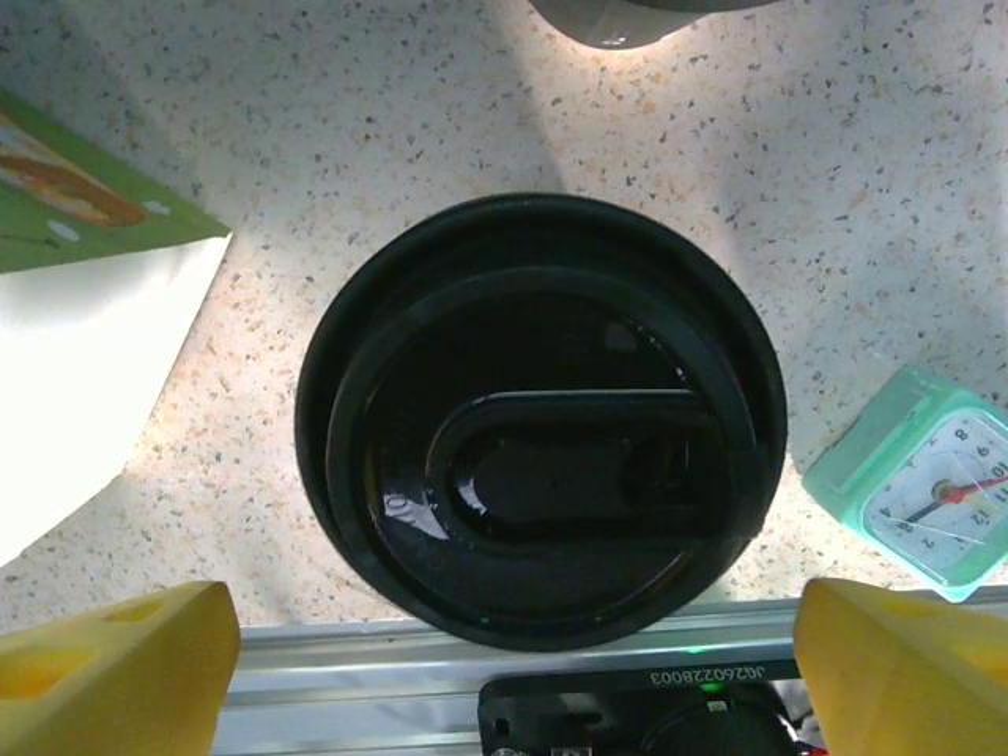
(1) Is the takeout coffee narrow enough to fit between fingers that open to 0.06 m? Answer yes or no.
Solution: no
(2) Is the takeout coffee on the right-hand or left-hand side of the small teal clock in this picture?
Solution: left
(3) What depth direction, closer to the camera or farther from it, takes the small teal clock to the takeout coffee?
Solution: closer
